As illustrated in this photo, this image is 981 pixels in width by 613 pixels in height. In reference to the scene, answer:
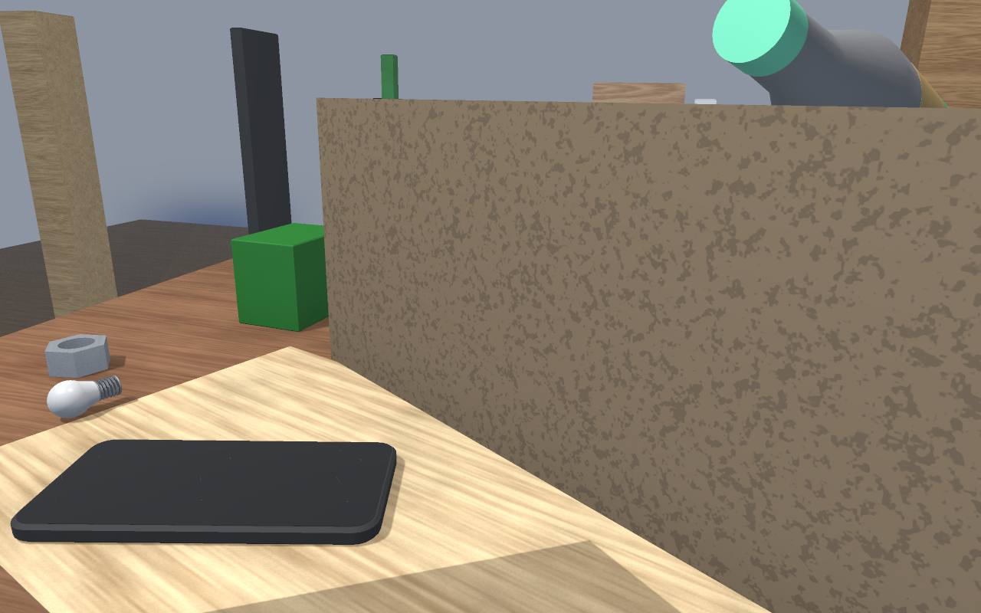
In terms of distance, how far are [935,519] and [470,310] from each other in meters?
0.20

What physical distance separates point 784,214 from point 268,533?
219 mm

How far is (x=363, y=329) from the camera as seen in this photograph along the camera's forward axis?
0.41 meters

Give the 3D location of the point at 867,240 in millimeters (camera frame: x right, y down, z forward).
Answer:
(106, -19, 185)

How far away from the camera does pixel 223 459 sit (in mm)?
305

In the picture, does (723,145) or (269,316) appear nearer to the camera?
(723,145)

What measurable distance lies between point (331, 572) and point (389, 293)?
170mm

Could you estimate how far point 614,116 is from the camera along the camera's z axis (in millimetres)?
240

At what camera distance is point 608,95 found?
1594 millimetres

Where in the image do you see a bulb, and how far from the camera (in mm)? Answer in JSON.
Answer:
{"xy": [80, 395], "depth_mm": 353}

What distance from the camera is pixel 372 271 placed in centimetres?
38.6

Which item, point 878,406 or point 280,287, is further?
point 280,287

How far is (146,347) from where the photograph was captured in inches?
18.20

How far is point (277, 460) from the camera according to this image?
0.998 feet

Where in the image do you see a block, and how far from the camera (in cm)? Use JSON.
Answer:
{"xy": [281, 276], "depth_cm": 48.9}

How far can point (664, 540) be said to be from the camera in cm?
26.0

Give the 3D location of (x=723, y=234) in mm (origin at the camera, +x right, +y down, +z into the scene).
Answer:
(77, -24, 217)

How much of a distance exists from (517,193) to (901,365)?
0.520 feet

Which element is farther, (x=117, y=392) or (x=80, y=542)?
(x=117, y=392)
